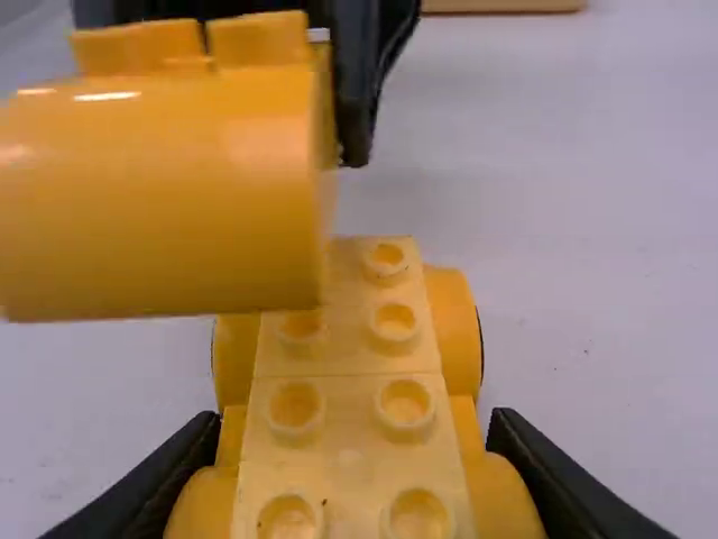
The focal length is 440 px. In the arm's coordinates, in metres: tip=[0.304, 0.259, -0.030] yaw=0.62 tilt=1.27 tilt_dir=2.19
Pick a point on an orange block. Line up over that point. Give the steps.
Orange block: at (163, 198)
Going straight down, the gripper lands at: (363, 436)
Error right in the image ≈ -0.018 m
Error up in the image ≈ -0.012 m (measured parallel to the ground, though from here the point appears above the landing spot)
Image right, in the arm's axes = (cos(yaw), sin(yaw)) = (cos(0.62), sin(0.62)) = (0.814, 0.581)
Image up, in the arm's axes = (-sin(yaw), cos(yaw)) = (-0.581, 0.814)
Move = error right × image right + error up × image up = -0.018 × (0.814, 0.581) + (-0.012) × (-0.581, 0.814) = (-0.008, -0.020) m
Target = tip + move = (0.304, 0.259) + (-0.008, -0.020) = (0.296, 0.239) m
Length of the move = √((-0.008)² + (-0.020)²) = 0.022 m
Lined up already (within 0.02 m)? 0.022 ≥ 0.02, so no
